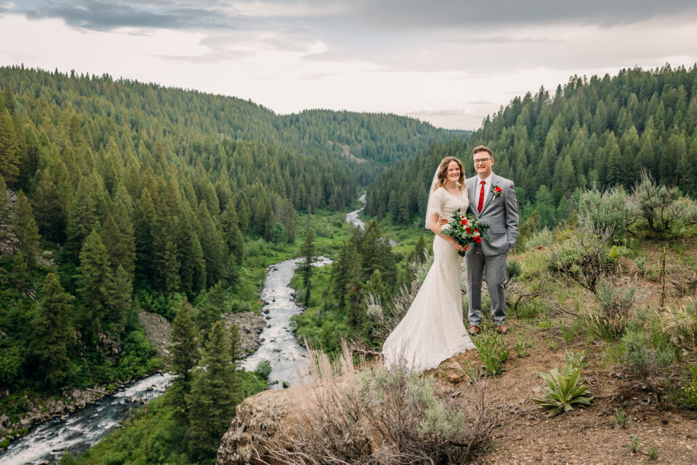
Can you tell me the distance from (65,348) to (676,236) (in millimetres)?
40414

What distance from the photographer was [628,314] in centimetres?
505

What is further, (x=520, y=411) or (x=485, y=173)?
(x=485, y=173)

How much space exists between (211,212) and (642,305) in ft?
243

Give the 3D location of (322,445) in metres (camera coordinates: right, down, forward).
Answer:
(-0.23, 1.92, 3.59)

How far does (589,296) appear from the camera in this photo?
6711 millimetres

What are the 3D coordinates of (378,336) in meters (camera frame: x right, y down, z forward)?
(0.54, 1.85, 7.07)

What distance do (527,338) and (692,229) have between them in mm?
5266

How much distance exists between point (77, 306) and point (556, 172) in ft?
265

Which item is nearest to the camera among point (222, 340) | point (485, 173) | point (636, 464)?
point (636, 464)

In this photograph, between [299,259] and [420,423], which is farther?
[299,259]

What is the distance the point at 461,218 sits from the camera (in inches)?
222

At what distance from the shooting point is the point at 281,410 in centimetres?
555

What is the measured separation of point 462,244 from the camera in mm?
5664

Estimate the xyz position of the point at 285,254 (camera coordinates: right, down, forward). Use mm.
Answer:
(-12046, 4297, 76250)

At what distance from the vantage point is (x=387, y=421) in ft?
11.8

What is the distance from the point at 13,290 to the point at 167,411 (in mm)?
20897

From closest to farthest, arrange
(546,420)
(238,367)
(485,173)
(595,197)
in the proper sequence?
(546,420) → (485,173) → (595,197) → (238,367)

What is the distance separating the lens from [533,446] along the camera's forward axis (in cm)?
359

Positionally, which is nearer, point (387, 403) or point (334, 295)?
point (387, 403)

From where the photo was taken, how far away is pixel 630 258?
790cm

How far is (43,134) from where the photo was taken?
5750cm

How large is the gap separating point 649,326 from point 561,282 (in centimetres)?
267
